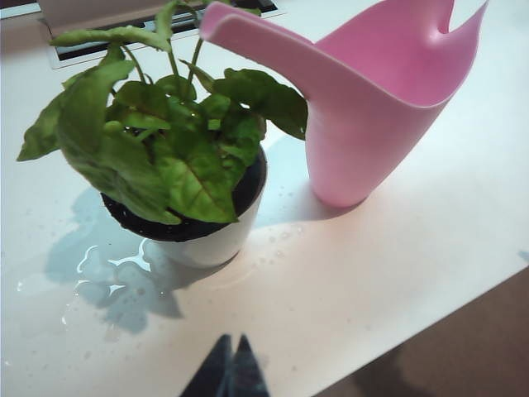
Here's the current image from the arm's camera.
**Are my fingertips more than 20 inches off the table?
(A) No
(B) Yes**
A

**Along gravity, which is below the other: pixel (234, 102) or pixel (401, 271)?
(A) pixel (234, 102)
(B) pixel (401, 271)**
B

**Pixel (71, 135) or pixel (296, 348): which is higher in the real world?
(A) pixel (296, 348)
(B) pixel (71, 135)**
B

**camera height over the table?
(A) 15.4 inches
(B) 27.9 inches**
A

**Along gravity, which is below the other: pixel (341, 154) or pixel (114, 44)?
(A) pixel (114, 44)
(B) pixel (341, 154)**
B

